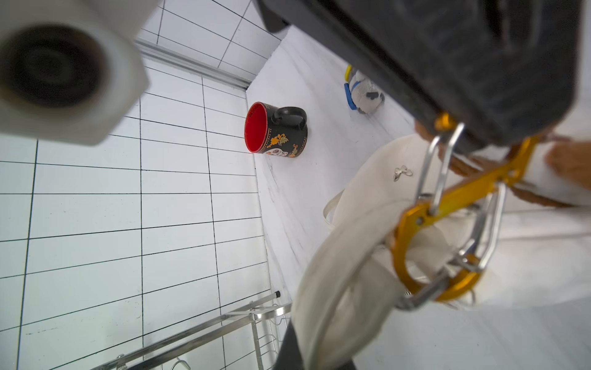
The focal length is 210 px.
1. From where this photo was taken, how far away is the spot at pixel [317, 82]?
About 0.444 metres from the camera.
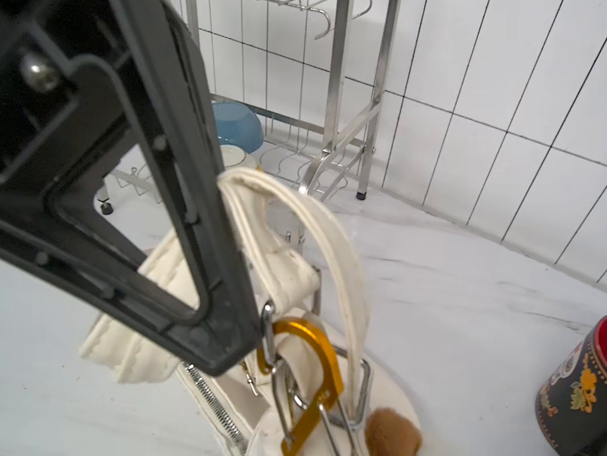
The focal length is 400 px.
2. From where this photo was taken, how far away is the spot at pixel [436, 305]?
About 0.491 metres from the camera.
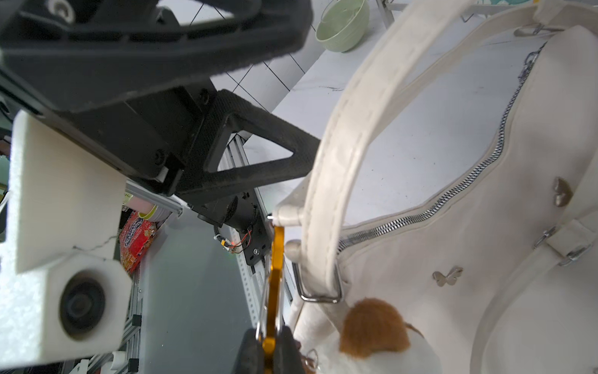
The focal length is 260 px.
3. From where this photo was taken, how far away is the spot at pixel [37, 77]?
About 0.050 metres from the camera.
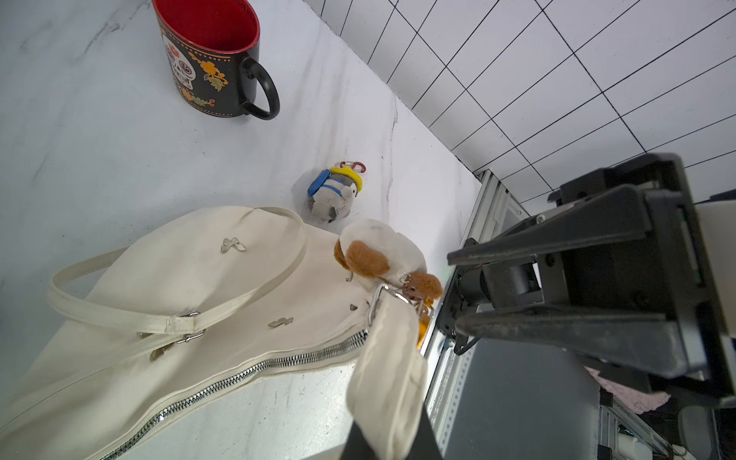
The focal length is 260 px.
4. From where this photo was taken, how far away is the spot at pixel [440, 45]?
About 0.490 metres from the camera.
